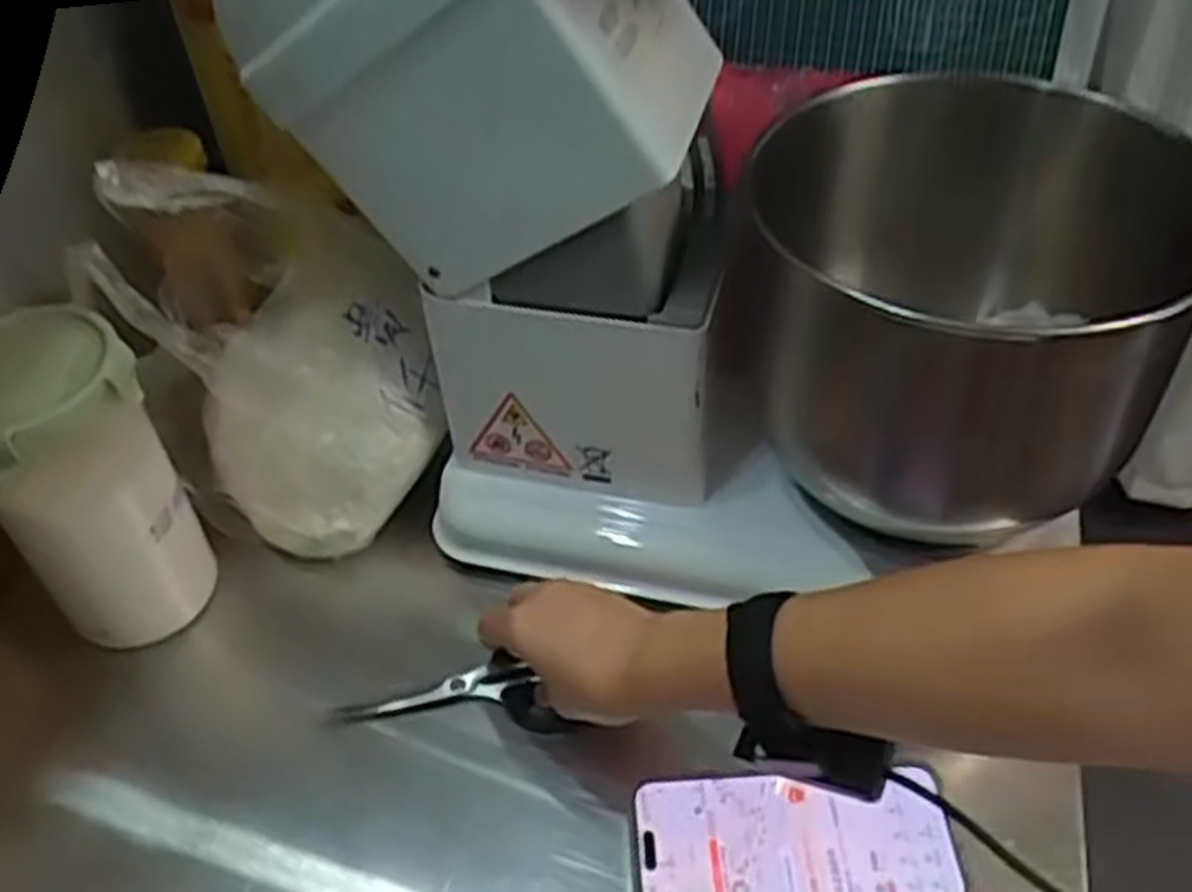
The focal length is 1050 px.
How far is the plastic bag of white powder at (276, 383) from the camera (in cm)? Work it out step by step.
Opposite edges: (101, 161), (353, 553)
Real span: about 27.4 cm
Span in the image = sqrt((353 - 101)^2 + (553 - 161)^2) = 466 px
Distance = focal length * real span / span in the image = 1050 * 27.4 / 466 = 61.7 cm
